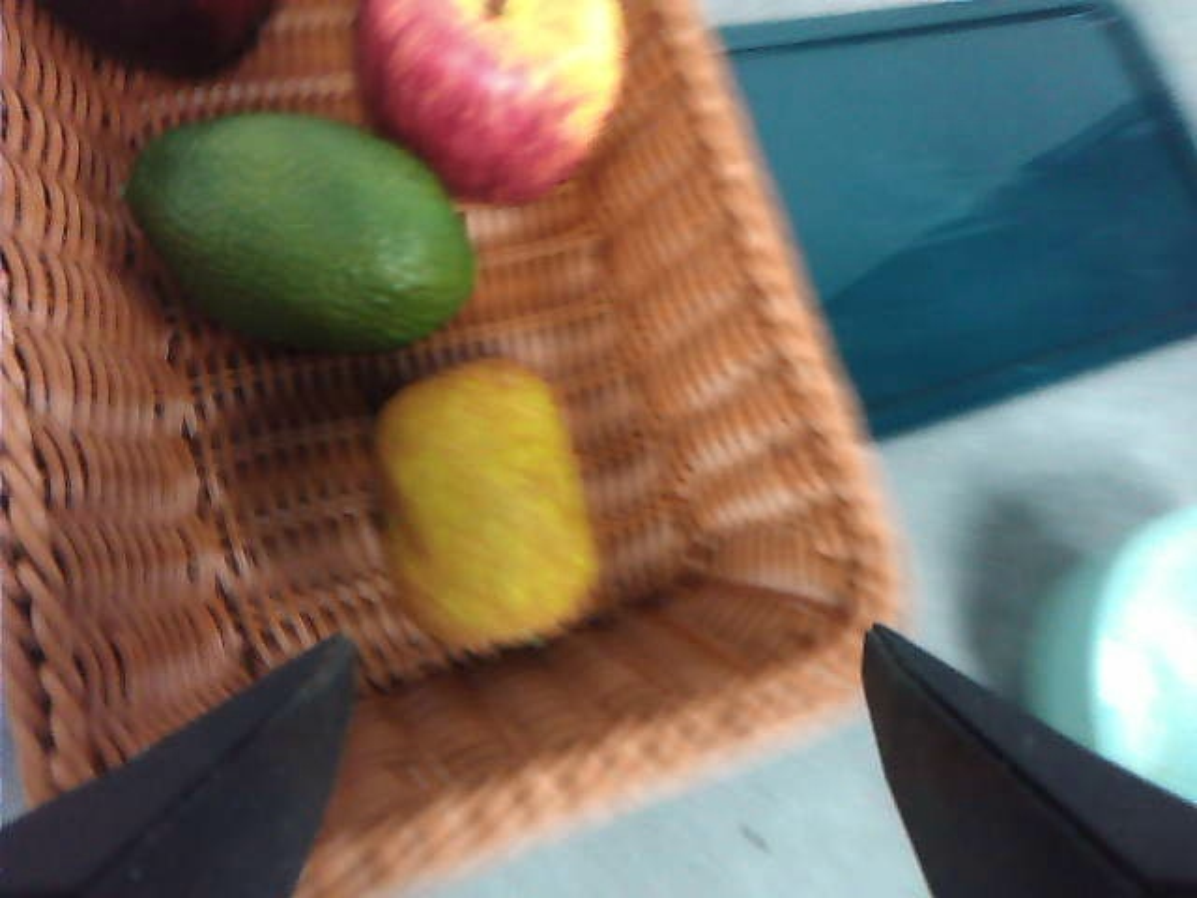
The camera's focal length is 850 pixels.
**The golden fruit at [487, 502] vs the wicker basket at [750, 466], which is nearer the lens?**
The golden fruit

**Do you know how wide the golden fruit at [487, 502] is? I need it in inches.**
About 1.9 inches

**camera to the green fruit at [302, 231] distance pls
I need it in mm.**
About 199 millimeters

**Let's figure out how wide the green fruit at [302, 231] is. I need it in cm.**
About 5.6 centimeters

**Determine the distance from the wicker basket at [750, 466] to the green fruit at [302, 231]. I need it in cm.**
About 13.2 centimeters

